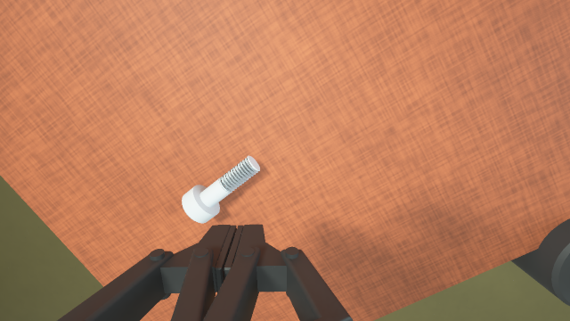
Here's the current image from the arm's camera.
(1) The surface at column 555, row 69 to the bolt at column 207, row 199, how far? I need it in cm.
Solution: 28.8 cm
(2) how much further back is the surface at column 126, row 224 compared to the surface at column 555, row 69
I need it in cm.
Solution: 4.9 cm
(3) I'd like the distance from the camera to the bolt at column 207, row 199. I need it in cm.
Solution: 20.9 cm
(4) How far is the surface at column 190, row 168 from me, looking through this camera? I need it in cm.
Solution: 22.7 cm
